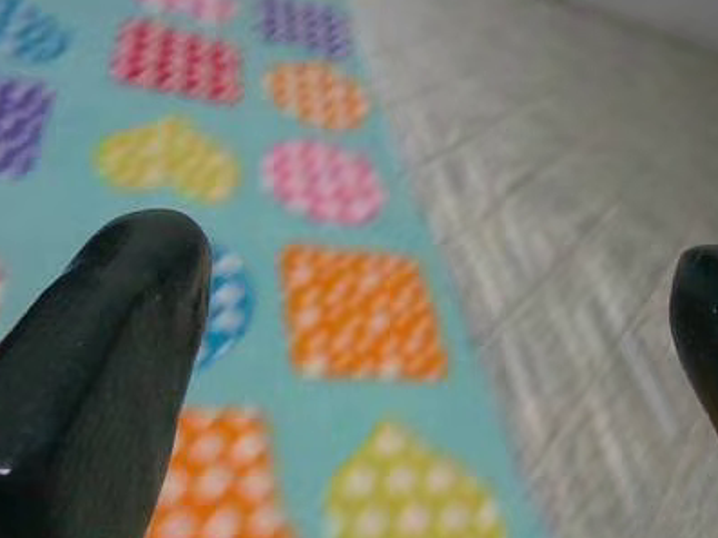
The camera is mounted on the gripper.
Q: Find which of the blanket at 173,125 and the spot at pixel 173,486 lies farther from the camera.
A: the blanket at 173,125
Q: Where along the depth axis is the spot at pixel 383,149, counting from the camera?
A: 80.2 cm
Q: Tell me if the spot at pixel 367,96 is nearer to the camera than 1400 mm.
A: yes
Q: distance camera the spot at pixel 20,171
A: 59.2 cm
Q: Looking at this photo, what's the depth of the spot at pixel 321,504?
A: 47.8 cm
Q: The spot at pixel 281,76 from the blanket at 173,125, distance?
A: 18.3 cm
